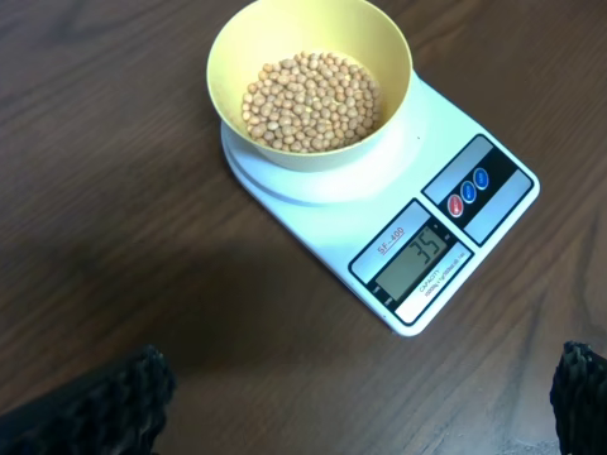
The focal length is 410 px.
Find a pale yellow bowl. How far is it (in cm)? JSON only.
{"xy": [280, 27], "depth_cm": 27.1}
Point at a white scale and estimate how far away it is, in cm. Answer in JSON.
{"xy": [401, 216], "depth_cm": 27.4}
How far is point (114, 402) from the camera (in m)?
0.078
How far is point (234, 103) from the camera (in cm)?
26.1
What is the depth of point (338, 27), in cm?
27.3
